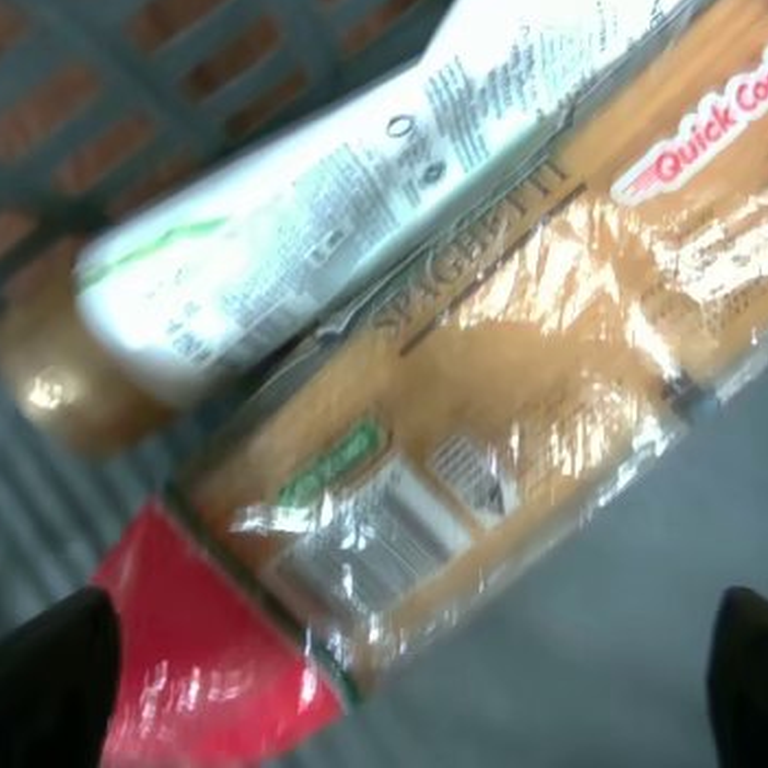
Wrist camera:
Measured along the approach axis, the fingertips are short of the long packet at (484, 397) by 7.1 cm.
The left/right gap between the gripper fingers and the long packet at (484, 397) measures 1.9 cm right.
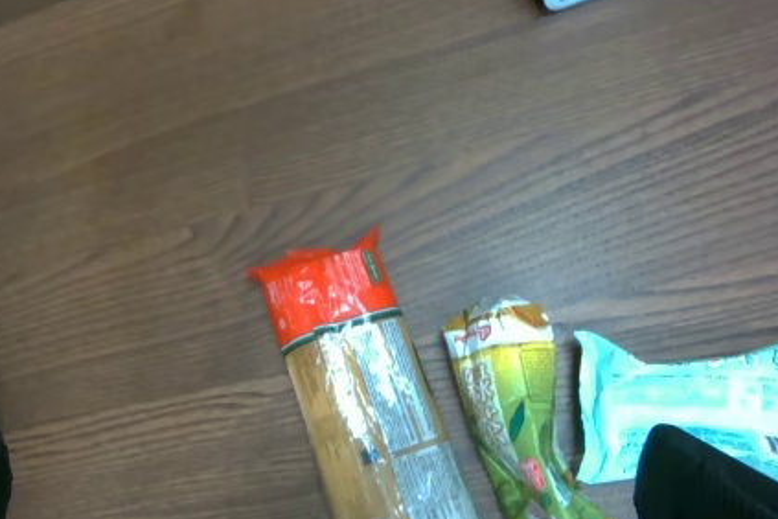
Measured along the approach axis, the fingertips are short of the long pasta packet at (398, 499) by 16.8 cm.
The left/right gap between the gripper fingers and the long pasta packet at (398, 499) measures 4.8 cm right.
